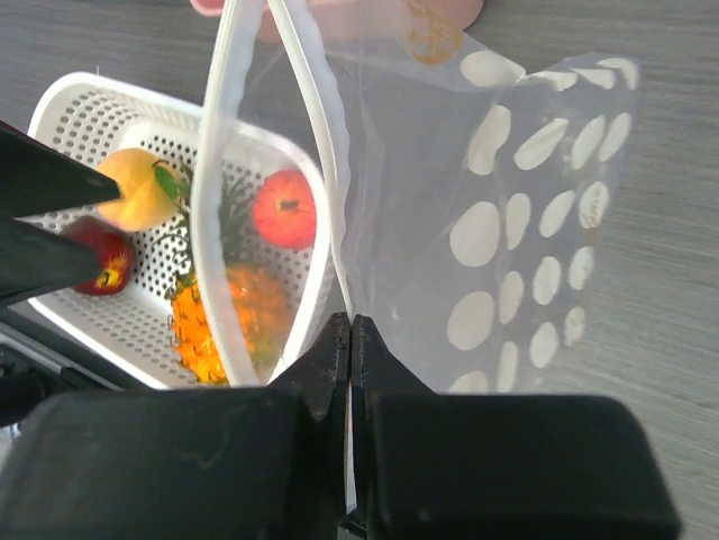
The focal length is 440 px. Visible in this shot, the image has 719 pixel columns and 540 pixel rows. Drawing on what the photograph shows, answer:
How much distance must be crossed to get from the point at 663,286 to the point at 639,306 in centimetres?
2.1

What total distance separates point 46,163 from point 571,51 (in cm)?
35.5

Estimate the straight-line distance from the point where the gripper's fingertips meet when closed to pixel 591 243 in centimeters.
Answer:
24.9

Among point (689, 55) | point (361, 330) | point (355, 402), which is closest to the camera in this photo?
point (355, 402)

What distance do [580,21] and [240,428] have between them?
0.386 metres

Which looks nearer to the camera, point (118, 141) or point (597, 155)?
point (597, 155)

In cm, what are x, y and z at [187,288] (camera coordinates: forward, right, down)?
(36.0, -14.3, 1.6)

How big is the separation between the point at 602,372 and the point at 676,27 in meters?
0.247

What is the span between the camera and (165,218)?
443mm

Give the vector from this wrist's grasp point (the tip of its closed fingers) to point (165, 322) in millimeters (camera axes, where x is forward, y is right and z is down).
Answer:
(327, -210, 39)

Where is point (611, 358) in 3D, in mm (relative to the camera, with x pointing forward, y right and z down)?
(325, 186, 66)

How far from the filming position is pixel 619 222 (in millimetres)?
318

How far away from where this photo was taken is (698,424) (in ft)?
1.004

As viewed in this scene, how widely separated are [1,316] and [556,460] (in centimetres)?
77.9

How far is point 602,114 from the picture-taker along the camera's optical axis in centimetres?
31.6

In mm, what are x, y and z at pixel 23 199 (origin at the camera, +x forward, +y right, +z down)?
(241, -187, -39)

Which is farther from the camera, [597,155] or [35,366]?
[35,366]

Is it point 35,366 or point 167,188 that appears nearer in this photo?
point 167,188

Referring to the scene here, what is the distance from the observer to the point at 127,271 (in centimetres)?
46.8

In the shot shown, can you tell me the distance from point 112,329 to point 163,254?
9.3 centimetres

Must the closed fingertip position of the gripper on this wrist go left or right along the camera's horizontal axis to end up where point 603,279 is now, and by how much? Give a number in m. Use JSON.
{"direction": "right", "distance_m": 0.183}

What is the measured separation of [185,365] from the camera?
369 millimetres

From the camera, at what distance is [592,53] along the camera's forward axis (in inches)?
12.55

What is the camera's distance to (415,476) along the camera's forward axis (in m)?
0.032

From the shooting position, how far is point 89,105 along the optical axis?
1.432 ft

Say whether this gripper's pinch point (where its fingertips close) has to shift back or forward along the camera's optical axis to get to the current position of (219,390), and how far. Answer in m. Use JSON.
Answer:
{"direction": "back", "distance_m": 0.114}

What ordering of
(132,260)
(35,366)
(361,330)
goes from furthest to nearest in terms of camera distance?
1. (35,366)
2. (132,260)
3. (361,330)
